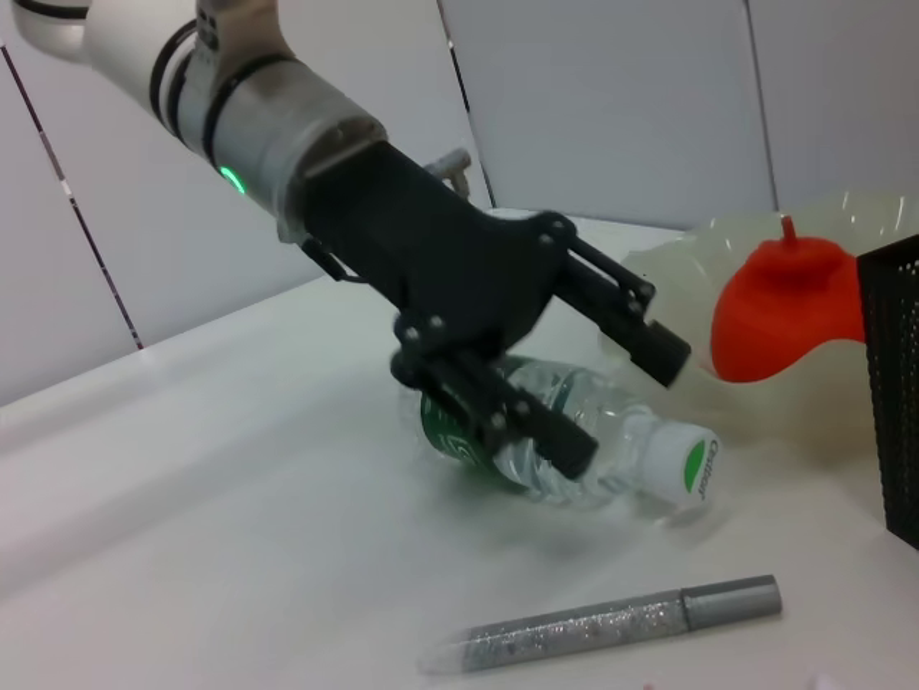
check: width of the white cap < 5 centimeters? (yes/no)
yes
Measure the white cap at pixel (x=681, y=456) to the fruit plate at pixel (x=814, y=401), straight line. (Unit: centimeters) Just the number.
7.0
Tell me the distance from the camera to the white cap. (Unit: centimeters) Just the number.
33.9
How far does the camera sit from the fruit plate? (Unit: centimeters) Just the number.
36.5
